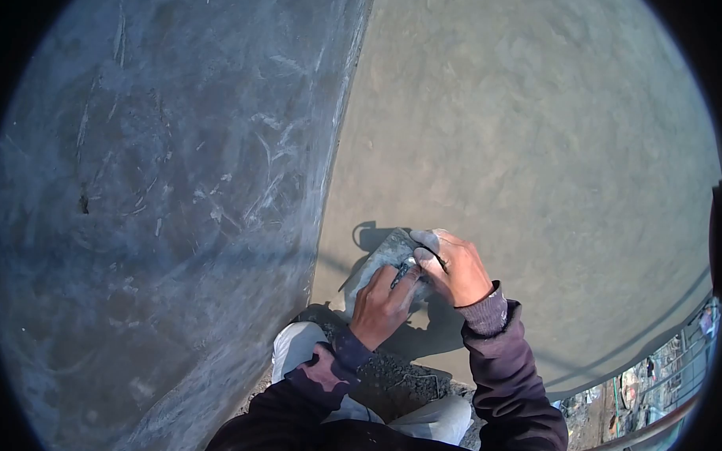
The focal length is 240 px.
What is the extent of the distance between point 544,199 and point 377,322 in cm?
31.4

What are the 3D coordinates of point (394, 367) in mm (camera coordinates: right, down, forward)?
(129, 538, 806)

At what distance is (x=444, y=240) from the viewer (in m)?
0.283

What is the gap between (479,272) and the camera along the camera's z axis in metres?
0.259

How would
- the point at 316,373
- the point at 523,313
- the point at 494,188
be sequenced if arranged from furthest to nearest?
1. the point at 523,313
2. the point at 494,188
3. the point at 316,373

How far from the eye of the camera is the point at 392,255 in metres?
0.356

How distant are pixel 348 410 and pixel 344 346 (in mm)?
290

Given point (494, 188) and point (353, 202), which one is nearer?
point (494, 188)

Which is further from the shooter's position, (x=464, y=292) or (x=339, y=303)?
(x=339, y=303)

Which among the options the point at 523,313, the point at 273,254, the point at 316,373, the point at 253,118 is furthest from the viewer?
the point at 523,313

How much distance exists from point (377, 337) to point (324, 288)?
1.557 ft

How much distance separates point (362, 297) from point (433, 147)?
243 mm

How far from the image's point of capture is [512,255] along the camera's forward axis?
38.4 centimetres

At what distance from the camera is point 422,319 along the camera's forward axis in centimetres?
61.6

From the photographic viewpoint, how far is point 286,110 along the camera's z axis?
0.780 feet

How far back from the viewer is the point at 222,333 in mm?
323

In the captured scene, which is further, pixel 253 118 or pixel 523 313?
pixel 523 313

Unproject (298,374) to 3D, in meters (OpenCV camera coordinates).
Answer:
(-0.092, 0.216, 0.299)

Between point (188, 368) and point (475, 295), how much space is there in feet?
1.367

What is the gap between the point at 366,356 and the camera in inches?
12.17

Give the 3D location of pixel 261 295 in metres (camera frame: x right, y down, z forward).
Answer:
(-0.185, 0.127, 0.413)

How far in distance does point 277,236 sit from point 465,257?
278 millimetres

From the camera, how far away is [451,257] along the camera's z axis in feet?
0.863
